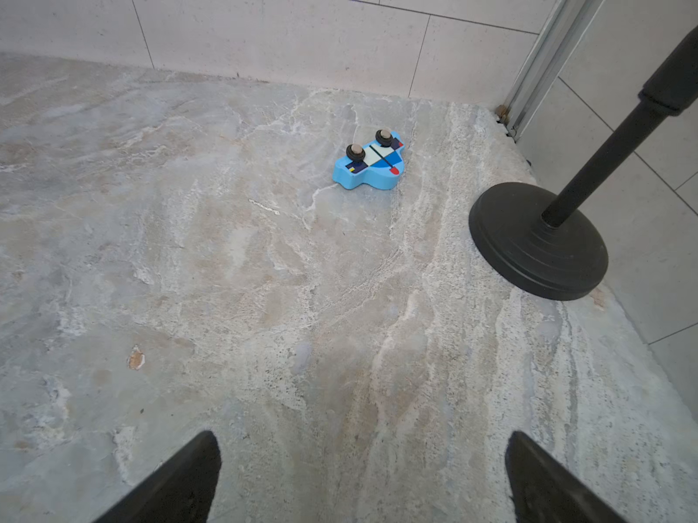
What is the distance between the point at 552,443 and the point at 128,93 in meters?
0.441

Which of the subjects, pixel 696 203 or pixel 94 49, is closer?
pixel 696 203

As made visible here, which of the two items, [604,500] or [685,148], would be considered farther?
[685,148]

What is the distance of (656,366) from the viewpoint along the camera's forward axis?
20.4 centimetres

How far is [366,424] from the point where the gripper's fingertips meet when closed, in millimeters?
71

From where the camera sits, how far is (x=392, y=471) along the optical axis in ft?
0.479

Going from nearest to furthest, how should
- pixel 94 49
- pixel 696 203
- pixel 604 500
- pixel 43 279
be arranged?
1. pixel 604 500
2. pixel 43 279
3. pixel 696 203
4. pixel 94 49

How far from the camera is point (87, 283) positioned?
182mm

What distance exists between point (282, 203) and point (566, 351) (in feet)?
0.776

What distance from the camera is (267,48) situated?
14.00 inches

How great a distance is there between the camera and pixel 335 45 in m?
0.361

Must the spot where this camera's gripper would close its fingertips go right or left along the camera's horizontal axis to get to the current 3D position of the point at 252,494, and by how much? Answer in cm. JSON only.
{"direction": "left", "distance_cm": 4.8}

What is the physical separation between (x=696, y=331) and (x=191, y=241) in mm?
387

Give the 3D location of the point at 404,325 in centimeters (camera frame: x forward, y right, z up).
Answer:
(19.4, 3.7, -4.1)

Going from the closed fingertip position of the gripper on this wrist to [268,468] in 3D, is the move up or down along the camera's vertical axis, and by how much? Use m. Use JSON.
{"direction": "down", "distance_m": 0.039}

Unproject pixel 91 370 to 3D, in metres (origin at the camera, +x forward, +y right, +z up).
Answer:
(0.154, -0.134, -0.053)

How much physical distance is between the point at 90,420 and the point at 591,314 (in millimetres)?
328

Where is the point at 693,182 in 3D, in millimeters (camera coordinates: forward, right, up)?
(229, 274, 58)

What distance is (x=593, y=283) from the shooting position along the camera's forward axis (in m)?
0.226

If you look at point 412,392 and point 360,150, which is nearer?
point 412,392

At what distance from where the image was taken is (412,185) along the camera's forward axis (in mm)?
281

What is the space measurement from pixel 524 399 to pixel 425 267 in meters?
0.104

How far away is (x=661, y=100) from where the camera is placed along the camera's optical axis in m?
0.166

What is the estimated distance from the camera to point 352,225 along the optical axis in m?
0.240

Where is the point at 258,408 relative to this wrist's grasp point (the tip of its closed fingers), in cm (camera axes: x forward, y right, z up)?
(6.2, -5.1, -1.8)

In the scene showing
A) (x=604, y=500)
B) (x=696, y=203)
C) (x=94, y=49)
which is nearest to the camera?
(x=604, y=500)
